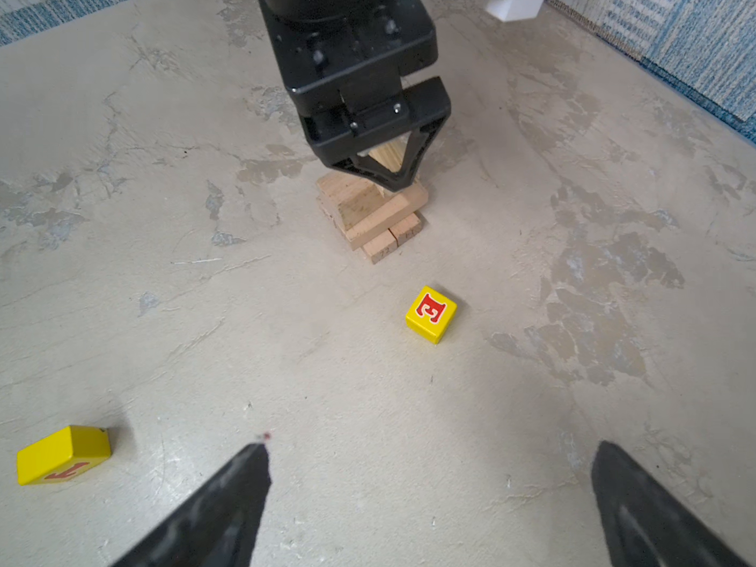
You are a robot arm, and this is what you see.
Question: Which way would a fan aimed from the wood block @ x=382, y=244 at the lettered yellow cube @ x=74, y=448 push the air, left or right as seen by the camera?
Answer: left

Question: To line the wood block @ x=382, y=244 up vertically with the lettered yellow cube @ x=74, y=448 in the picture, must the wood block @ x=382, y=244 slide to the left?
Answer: yes

